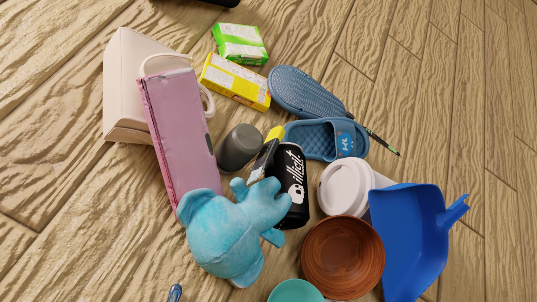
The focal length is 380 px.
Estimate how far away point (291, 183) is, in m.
0.666
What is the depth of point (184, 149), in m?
0.580
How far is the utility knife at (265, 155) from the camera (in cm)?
65.6
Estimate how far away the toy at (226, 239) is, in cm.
61.5
